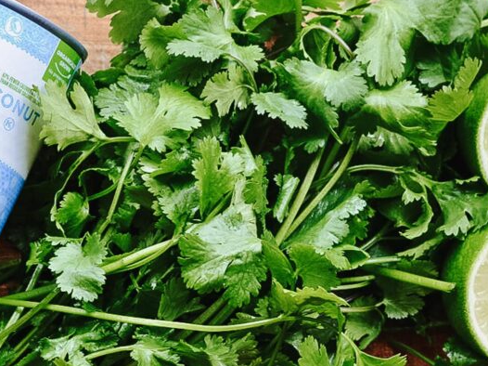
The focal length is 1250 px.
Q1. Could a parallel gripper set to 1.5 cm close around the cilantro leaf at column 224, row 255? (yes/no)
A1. No

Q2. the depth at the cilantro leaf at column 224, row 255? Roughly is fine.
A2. 41 cm

